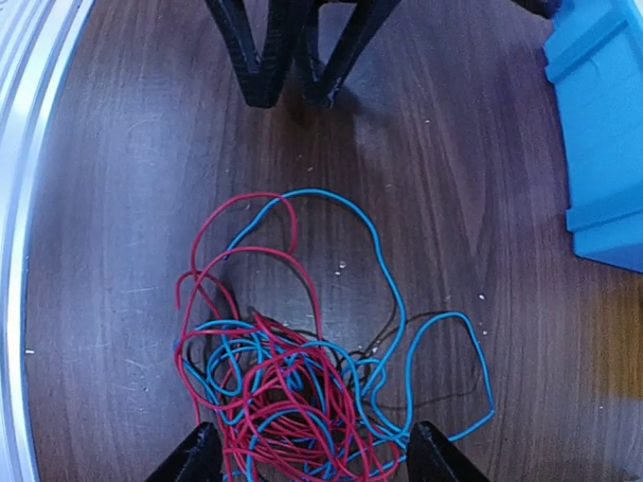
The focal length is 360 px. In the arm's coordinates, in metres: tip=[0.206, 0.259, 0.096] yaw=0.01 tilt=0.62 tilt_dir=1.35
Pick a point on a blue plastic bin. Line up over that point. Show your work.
Blue plastic bin: at (613, 164)
Where the gripper would land: (295, 404)
Gap right in the image ≈ 0.216 m
Gap up in the image ≈ 0.125 m
Image right, in the arm's axes = (cos(yaw), sin(yaw)) = (cos(0.01), sin(0.01)) = (1.000, 0.010)
Image up, in the arm's axes = (-sin(yaw), cos(yaw)) = (-0.010, 1.000)
Move = gap right × image right + gap up × image up = 0.216 × (1.000, 0.010) + 0.125 × (-0.010, 1.000) = (0.215, 0.127) m
New position = tip + move = (0.206, 0.259) + (0.215, 0.127) = (0.421, 0.386) m
Length of the move = √(0.215² + 0.127²) = 0.250 m
Lined up to begin with (within 0.02 m)? 0.250 ≥ 0.02, so no
